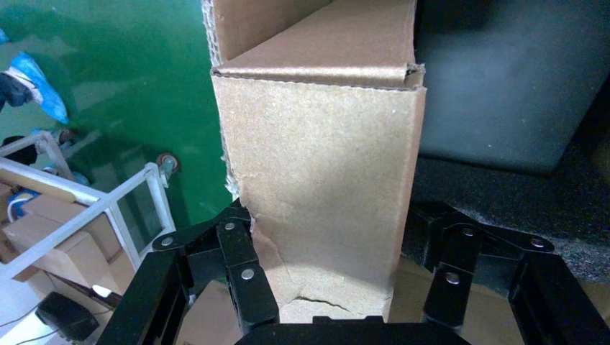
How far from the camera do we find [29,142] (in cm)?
150.7

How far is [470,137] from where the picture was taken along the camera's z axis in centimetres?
35.7

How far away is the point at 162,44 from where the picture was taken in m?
1.107

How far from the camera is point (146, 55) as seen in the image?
46.13 inches

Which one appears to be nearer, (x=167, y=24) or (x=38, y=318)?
(x=167, y=24)

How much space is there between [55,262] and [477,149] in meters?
1.332

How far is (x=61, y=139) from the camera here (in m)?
1.665

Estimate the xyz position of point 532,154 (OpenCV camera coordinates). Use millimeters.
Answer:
(250, -24, 341)

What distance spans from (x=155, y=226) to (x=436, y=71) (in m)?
1.665

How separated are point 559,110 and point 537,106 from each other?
20 mm

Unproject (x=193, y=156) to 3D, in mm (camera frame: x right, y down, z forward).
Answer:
(-512, -91, 1430)

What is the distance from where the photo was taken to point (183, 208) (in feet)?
5.749

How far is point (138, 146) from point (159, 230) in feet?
1.473

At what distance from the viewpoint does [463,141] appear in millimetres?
362

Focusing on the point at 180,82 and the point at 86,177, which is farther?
the point at 86,177

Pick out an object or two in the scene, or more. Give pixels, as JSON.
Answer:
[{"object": "small box", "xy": [317, 144]}]

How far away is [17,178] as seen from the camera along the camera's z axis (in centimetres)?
125.8
